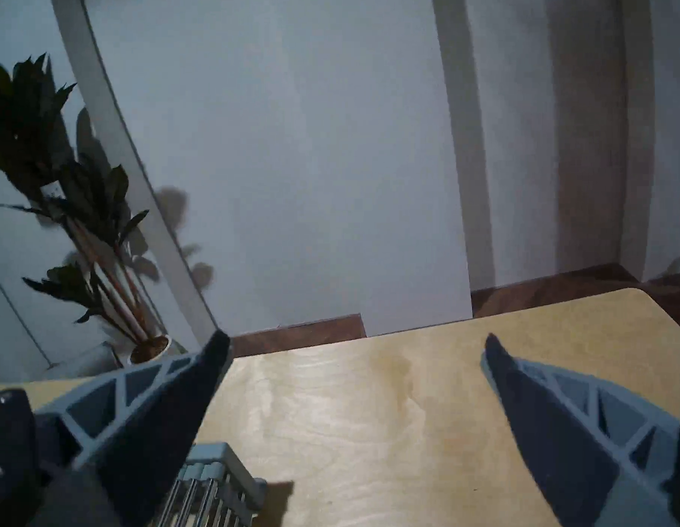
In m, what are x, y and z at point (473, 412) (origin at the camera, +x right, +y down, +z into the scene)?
(0.136, 0.155, 0.364)

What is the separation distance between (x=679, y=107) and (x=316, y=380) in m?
1.670

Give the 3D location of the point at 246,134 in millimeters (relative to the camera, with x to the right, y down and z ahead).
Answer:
(-388, -529, 1480)

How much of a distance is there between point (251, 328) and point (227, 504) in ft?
5.659

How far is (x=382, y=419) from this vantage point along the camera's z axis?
390mm

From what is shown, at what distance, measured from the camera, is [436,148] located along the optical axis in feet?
4.215

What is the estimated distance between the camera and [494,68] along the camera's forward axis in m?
1.317

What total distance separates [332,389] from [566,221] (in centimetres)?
159.6

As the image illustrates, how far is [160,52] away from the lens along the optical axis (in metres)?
1.340

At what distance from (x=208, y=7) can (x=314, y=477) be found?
1556mm

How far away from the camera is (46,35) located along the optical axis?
1129 mm

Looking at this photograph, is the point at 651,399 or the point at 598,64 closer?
the point at 651,399

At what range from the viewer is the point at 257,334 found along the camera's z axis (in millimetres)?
1937

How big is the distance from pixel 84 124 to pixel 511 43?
5.461ft

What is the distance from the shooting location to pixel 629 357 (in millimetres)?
357

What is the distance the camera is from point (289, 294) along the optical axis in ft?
6.051

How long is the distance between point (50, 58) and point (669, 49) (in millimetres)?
2309

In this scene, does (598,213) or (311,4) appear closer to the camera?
(311,4)

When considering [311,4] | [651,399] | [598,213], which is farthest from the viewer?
[598,213]

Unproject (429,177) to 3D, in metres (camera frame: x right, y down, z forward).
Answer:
(0.334, -0.317, 1.339)

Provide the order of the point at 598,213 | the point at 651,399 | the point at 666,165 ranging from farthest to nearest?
the point at 598,213 > the point at 666,165 > the point at 651,399

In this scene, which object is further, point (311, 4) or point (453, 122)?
point (453, 122)

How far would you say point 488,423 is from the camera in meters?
0.349
